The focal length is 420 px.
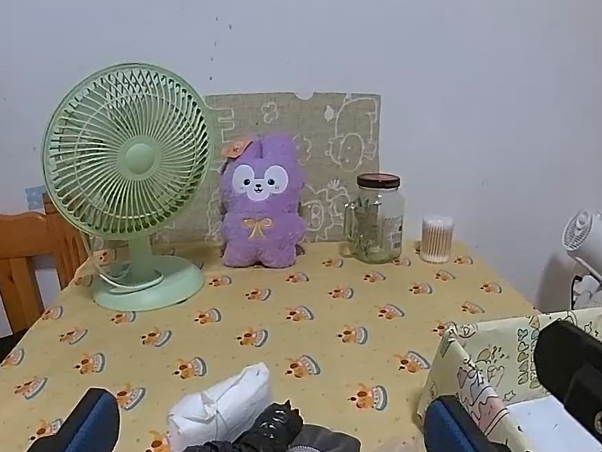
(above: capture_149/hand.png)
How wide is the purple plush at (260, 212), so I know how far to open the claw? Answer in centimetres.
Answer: 12.9 cm
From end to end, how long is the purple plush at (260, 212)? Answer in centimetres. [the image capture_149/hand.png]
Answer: 22.3 cm
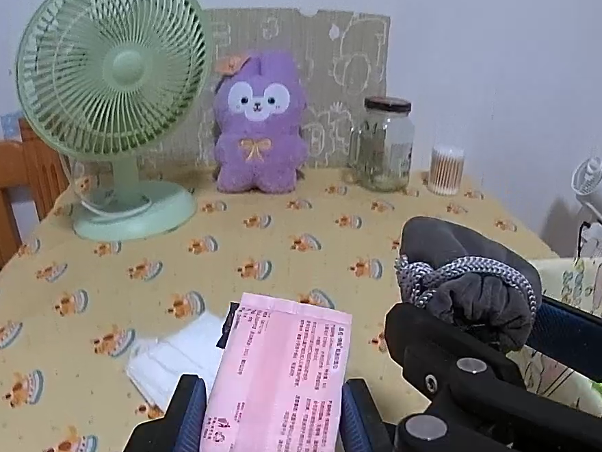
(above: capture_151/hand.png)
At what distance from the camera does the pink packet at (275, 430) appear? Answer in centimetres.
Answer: 11.0 cm
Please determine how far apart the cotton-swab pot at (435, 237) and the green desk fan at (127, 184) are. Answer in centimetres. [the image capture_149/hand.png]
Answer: 49.1 cm
